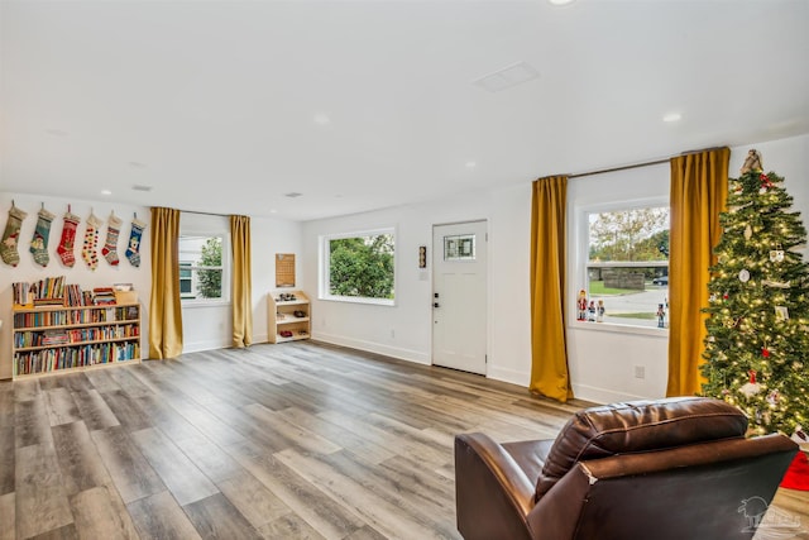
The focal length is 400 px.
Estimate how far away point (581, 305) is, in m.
4.266
